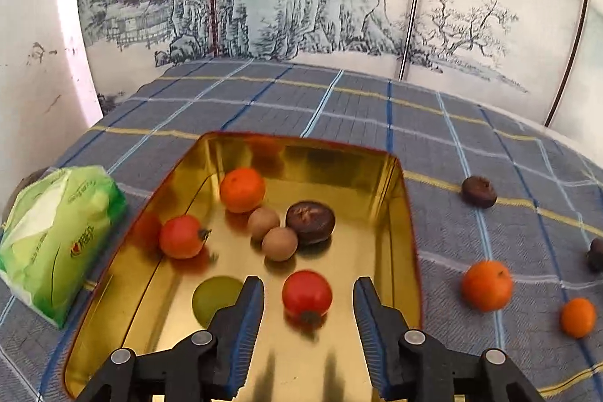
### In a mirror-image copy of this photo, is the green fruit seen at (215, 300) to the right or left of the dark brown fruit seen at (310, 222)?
Right

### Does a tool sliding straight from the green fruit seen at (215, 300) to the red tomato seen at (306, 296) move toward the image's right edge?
Yes

